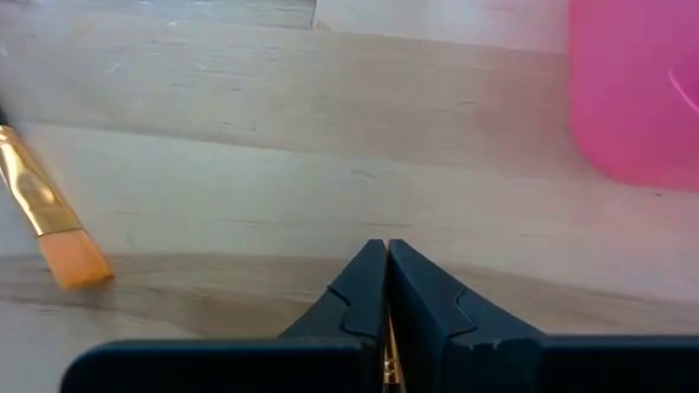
Going straight from the surface at (x=599, y=295) to the surface at (x=224, y=307) covers 11 centimetres.
The direct distance between the surface at (x=310, y=223) and the surface at (x=473, y=136) works out to 6 centimetres.
A straight line from the surface at (x=518, y=140) to the surface at (x=127, y=198) would be 12 centimetres long.
From where the picture was taken, the surface at (x=599, y=295) is about 11 centimetres away.
Along the camera's viewing axis, the surface at (x=383, y=192) is 11 centimetres out.
Relative to the camera, the surface at (x=224, y=307) sits at a depth of 11 centimetres.
The distance between the lens and the surface at (x=127, y=198) is 12 centimetres.
